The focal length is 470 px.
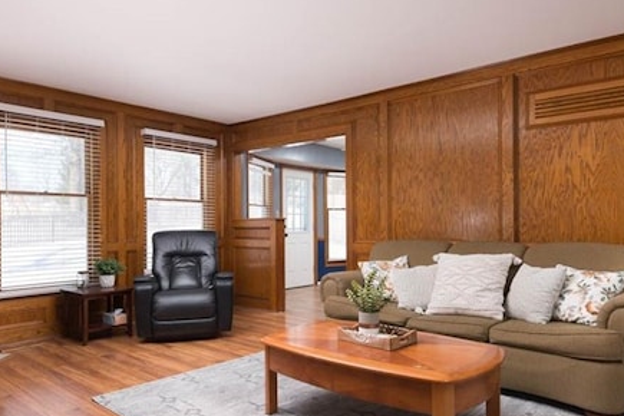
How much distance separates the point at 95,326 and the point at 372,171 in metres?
3.18

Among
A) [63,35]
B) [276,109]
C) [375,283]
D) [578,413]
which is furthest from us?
[276,109]

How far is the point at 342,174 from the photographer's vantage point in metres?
8.76

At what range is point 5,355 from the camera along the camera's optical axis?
3.83 metres

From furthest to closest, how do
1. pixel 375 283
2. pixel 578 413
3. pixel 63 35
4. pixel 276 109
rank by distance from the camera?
pixel 276 109 → pixel 375 283 → pixel 63 35 → pixel 578 413

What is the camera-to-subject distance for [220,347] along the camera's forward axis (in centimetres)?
407

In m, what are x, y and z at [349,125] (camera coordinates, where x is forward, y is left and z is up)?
(5.14, -0.40, 0.89)

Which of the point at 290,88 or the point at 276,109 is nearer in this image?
the point at 290,88

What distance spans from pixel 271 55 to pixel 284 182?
13.7 feet

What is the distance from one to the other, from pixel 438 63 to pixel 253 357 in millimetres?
2930

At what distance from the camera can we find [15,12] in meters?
2.93

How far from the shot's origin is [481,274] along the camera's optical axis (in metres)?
3.30

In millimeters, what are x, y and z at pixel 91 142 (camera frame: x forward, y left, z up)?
(4859, 2334, 684)

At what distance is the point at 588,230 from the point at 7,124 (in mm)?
5099

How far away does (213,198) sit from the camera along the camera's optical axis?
20.0 feet

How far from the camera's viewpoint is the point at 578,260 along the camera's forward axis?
10.9 ft

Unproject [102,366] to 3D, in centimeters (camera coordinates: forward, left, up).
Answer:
(353, 164, -124)

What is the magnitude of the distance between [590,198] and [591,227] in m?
0.22

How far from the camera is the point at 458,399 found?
2.03 m

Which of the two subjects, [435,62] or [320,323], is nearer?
[320,323]

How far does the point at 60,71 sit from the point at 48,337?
2516 mm

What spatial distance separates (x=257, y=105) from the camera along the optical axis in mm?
5336

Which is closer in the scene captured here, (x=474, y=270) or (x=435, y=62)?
(x=474, y=270)
